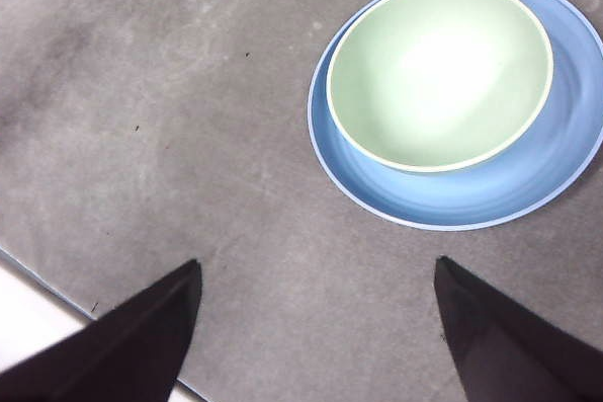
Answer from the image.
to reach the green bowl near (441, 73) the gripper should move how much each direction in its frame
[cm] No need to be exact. right 9 centimeters, then up 1 centimeter, then forward 24 centimeters
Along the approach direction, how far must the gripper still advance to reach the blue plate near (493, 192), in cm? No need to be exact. 17 centimeters
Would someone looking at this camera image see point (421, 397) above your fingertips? no
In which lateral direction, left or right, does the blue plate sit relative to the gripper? right
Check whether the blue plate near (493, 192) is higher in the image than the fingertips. yes
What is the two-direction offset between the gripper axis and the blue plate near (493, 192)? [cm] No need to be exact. right 11 centimeters, then down 5 centimeters
